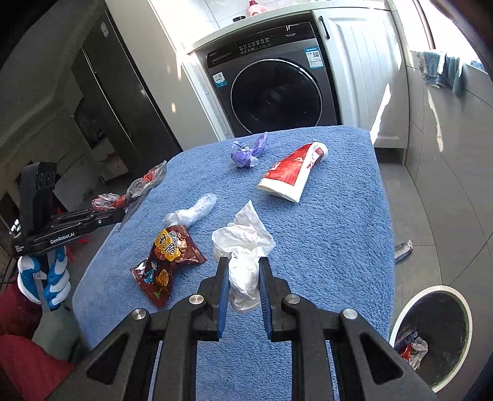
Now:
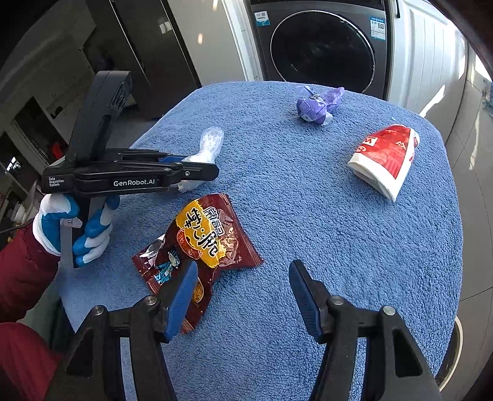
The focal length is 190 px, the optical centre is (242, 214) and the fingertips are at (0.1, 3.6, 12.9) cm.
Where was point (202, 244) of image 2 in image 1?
[166, 250]
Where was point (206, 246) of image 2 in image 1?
[168, 250]
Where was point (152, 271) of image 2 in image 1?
[143, 277]
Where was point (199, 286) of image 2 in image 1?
[165, 273]
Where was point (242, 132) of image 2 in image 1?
[199, 186]
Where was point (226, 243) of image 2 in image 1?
[181, 249]
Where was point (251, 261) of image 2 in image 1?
[197, 259]
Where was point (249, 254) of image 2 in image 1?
[196, 255]
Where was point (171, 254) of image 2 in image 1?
[152, 262]
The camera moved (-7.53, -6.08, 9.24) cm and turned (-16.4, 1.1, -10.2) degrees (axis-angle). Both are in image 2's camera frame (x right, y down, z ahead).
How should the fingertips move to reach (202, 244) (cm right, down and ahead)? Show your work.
Same point in image 1: (166, 250)
Lens distortion: small
Corrected for the turn = (166, 250) rotated by (16.4, -1.1, 10.2) degrees = (162, 181)
Shift in y = 181 - 244 = -63 px
Pixels from centre = 181 - 214 = -33 px
Depth = (focal length * move down - pixels from centre * move ahead) / shift = (190 * (-6.08) - (-33) * 9.24) / (-63) = (-1155.2 - (-304.92)) / (-63) = -850.28 / (-63) = 13.5 cm
Right of the camera = (x - centre x) * depth / focal length = (202 - 242) * 13.5 / 190 = -2.8 cm
Down from the camera = (y - centre y) * depth / focal length = (244 - 214) * 13.5 / 190 = 2.1 cm
Offset = (right, down, depth) - fingertips = (-2.8, 2.1, 13.5) - (0.1, 3.6, 12.9) = (-2.9, -1.5, 0.6) cm
Would closing now pinch that exact spot? maybe
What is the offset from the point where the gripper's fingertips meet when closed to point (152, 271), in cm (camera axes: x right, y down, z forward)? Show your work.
Same point in image 1: (143, 277)
Lens distortion: large, but it mostly cancels out here
Corrected for the turn = (143, 277) rotated by (16.4, -1.1, 10.2) degrees = (138, 203)
Shift in y = 203 - 271 = -68 px
Pixels from centre = 203 - 214 = -11 px
Depth = (focal length * move down - pixels from centre * move ahead) / shift = (190 * (-6.08) - (-11) * 9.24) / (-68) = (-1155.2 - (-101.64)) / (-68) = -1053.56 / (-68) = 15.5 cm
Right of the camera: about -8.2 cm
Down from the camera: about 5.2 cm
Offset = (right, down, depth) - fingertips = (-8.2, 5.2, 15.5) - (0.1, 3.6, 12.9) = (-8.3, 1.6, 2.6) cm
Would closing now pinch that exact spot? no
